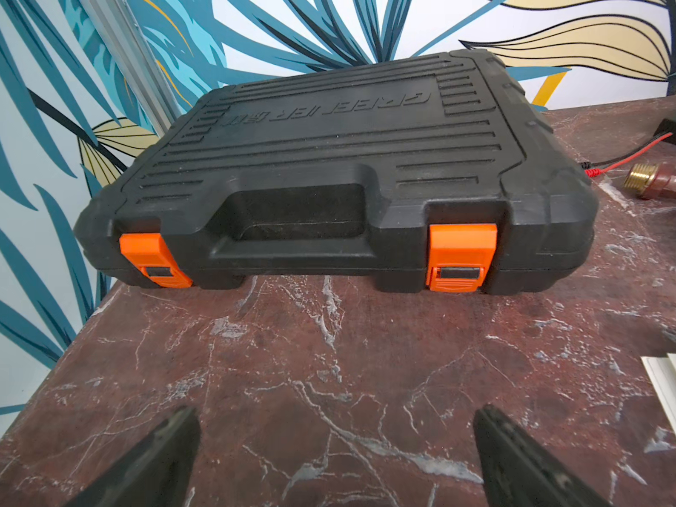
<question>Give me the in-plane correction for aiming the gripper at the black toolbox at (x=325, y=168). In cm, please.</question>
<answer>left 0.7, up 4.6</answer>
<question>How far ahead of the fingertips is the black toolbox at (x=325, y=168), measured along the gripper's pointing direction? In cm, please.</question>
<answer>15.0</answer>
